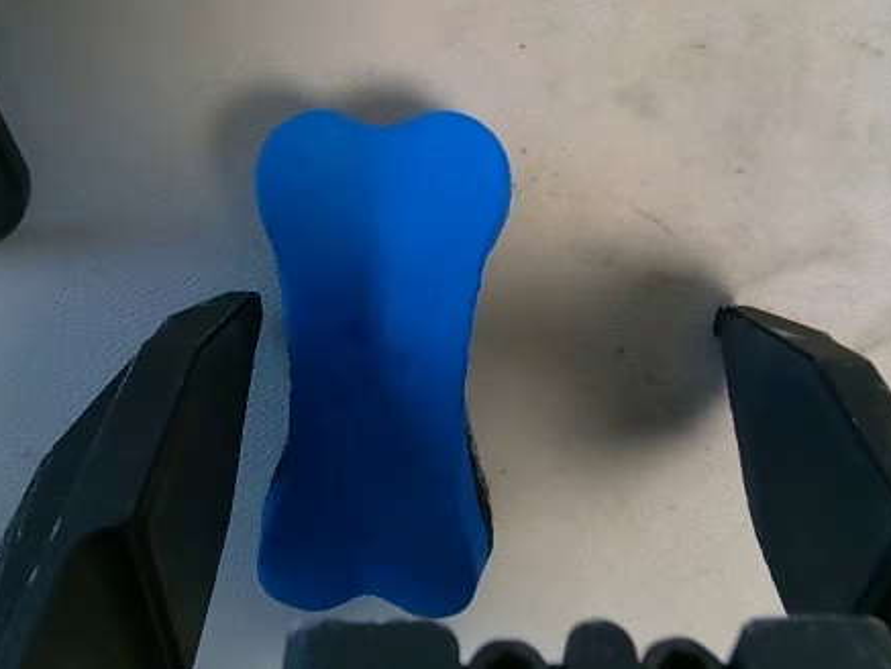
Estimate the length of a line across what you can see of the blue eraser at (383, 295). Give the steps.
Physical span ~ 7.0 cm
Edge pixels: (383, 125), (383, 600)
Apparent span = 600 - 125 = 475 px
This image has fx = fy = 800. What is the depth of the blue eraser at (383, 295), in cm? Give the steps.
Depth = focal length * physical span / apparent span = 800 * 7.0 / 475 = 11.8 cm
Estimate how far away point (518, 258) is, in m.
0.132
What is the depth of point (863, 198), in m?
0.128
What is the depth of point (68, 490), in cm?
7.5
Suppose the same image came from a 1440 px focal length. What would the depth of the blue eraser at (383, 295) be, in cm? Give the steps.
Depth = focal length * physical span / apparent span = 1440 * 7.0 / 475 = 21.2 cm
